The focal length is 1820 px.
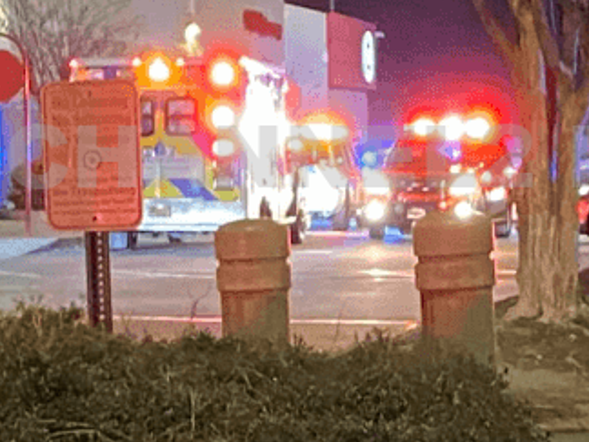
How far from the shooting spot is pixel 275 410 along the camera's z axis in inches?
260

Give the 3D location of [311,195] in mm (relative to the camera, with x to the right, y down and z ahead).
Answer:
(306, -449, 32135)

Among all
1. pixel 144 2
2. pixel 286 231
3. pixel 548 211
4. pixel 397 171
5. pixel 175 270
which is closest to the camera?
pixel 286 231

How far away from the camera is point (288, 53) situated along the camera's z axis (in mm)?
66331

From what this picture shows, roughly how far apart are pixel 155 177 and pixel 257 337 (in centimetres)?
1711

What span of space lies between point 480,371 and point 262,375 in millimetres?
889

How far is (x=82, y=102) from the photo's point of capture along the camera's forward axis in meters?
9.66

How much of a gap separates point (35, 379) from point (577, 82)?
294 inches

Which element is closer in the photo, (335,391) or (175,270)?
(335,391)

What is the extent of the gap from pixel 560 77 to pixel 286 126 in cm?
1479

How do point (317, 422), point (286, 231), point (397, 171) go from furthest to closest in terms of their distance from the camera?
point (397, 171) > point (286, 231) > point (317, 422)

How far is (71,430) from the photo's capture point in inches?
251

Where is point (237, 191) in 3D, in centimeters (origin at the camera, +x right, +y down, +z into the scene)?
(-79, -40, 2531)

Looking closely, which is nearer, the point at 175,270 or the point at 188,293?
the point at 188,293

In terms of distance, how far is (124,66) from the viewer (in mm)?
24086

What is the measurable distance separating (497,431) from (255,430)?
0.89 meters

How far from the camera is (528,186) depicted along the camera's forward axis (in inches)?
528

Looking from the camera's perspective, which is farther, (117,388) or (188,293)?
(188,293)

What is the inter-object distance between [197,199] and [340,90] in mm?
45646

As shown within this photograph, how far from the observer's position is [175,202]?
2538cm

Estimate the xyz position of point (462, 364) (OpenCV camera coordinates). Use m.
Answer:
(0.68, 0.59, 7.41)

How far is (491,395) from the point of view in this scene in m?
6.99

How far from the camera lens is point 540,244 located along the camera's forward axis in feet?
43.8
